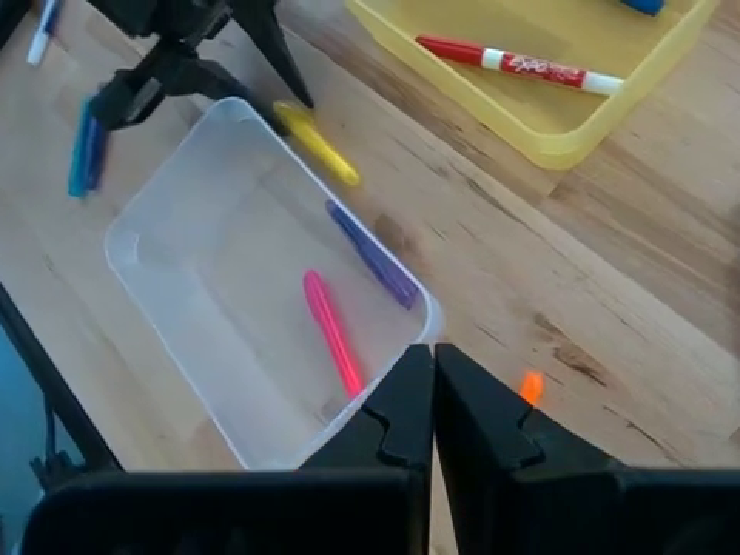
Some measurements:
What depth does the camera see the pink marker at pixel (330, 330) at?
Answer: 30 centimetres
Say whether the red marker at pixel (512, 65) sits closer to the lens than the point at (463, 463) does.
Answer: no
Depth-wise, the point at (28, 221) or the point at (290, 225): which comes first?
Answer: the point at (290, 225)
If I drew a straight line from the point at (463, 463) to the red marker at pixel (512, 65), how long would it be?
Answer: 27 centimetres
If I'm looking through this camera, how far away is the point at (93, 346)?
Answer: 39 centimetres
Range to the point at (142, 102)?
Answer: 32 centimetres
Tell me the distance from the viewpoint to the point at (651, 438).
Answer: 24 centimetres
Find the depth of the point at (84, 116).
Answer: 43 centimetres
